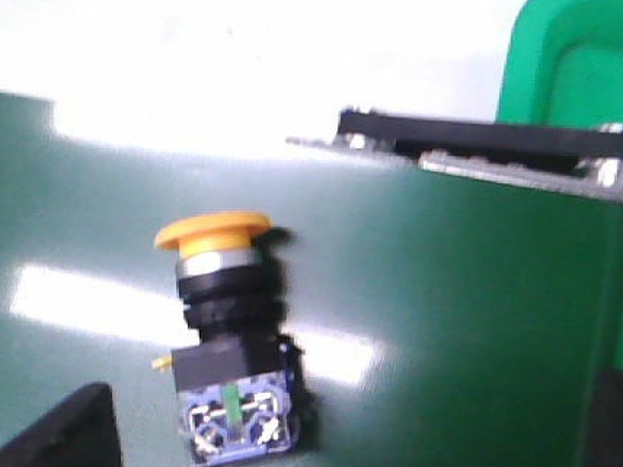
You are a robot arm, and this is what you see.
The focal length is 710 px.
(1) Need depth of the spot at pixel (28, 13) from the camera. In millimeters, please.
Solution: The depth is 358 mm.
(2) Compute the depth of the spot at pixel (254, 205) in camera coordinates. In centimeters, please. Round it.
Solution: It's about 26 cm away.
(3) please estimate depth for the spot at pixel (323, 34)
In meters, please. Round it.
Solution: 0.34 m, roughly.
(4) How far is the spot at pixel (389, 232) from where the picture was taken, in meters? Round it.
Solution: It's about 0.25 m away.
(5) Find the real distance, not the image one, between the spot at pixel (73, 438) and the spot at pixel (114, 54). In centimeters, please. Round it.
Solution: They're about 28 cm apart.
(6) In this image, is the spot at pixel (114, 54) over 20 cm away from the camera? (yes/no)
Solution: Yes.
